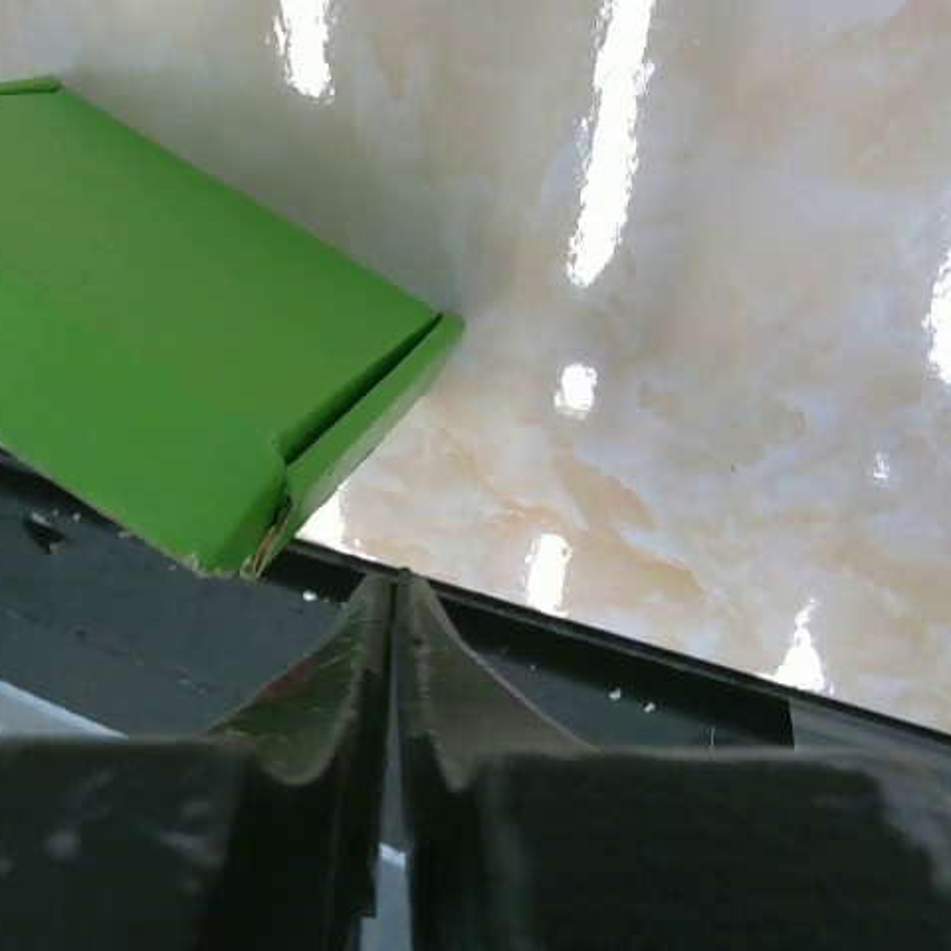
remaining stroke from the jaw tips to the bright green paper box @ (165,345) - 2.7 centimetres
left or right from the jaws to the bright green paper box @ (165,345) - left
